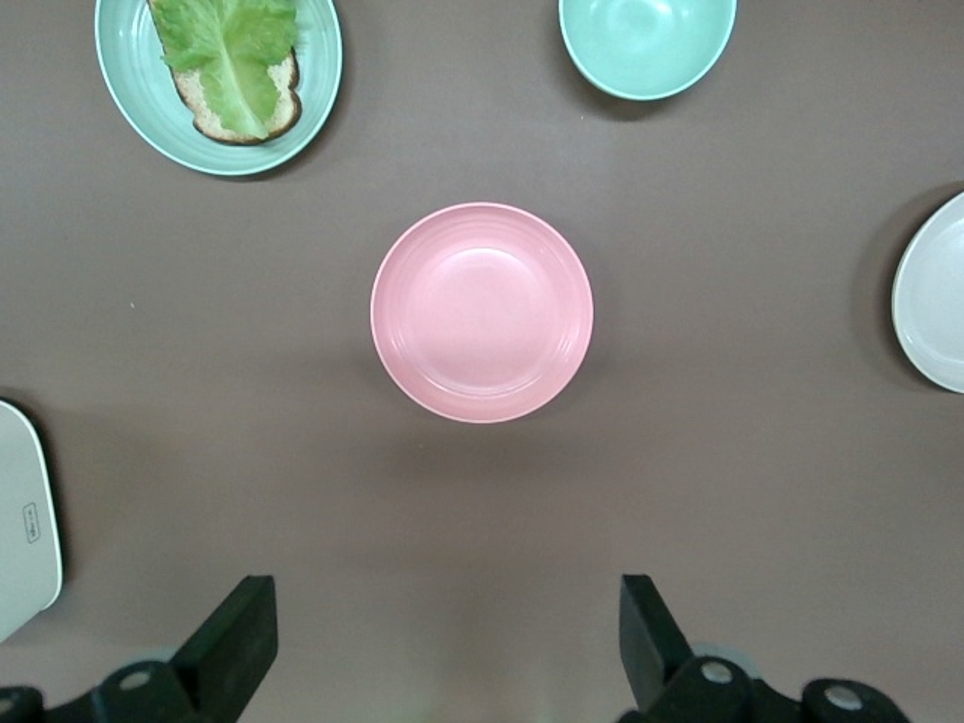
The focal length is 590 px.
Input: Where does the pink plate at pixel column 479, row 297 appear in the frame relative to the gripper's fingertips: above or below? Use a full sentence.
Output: In the frame, the pink plate at pixel column 479, row 297 is above the gripper's fingertips.
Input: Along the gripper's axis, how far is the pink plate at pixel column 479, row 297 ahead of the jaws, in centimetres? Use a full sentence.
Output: In the gripper's forward direction, the gap from the tips to the pink plate at pixel column 479, row 297 measures 38.2 cm.
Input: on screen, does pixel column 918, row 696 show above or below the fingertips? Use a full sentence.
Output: In the photo, pixel column 918, row 696 is below the fingertips.
